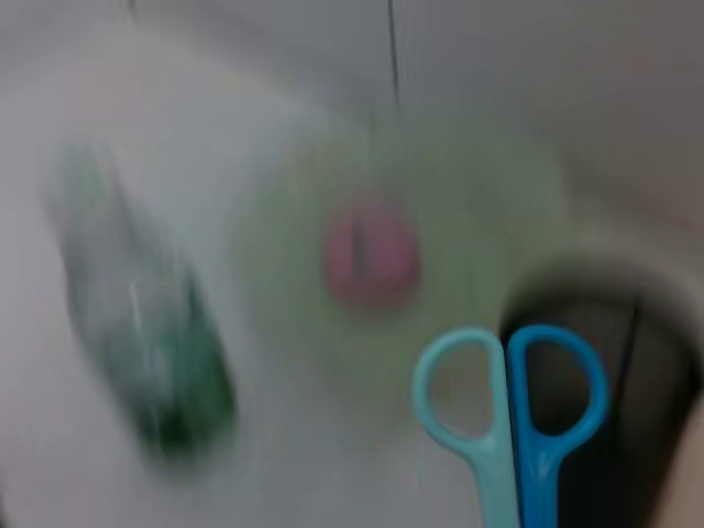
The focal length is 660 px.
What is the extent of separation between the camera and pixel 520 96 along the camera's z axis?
0.469 m

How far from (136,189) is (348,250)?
0.780 feet

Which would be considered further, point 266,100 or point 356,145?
point 266,100

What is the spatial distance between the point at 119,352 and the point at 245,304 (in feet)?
0.535

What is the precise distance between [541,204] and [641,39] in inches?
4.89

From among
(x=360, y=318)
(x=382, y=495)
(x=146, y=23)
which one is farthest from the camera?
(x=146, y=23)

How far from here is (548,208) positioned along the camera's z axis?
46.9 cm

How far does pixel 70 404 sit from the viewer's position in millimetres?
432

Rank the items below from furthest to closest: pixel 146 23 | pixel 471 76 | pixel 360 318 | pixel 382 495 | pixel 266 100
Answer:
pixel 146 23
pixel 266 100
pixel 471 76
pixel 360 318
pixel 382 495

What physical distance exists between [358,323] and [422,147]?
0.154m

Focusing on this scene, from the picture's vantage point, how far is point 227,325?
459 mm

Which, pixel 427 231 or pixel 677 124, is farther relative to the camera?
pixel 427 231

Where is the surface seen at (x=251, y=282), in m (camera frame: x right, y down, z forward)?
(-0.078, 0.012, 0.483)

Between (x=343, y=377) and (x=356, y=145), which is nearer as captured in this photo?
(x=343, y=377)

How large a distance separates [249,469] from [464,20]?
32.8 centimetres

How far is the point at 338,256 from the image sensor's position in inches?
16.90

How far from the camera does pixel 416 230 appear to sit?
0.478 m

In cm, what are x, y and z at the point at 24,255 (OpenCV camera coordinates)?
(-26.5, -0.8, 53.3)

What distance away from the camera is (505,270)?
43.9 centimetres

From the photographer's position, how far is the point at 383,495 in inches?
14.22

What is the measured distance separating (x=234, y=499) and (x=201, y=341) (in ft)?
0.336

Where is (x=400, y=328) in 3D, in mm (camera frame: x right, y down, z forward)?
(26, 39, 415)

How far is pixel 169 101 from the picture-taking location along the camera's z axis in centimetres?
65.2
